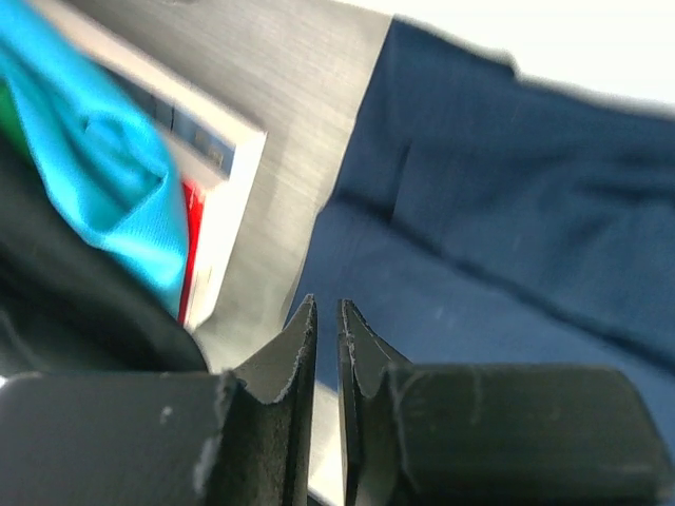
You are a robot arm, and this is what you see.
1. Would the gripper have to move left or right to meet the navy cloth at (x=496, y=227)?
Right
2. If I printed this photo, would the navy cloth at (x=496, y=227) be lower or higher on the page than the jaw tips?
Higher
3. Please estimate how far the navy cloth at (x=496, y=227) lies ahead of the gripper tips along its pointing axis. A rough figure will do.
~28 mm
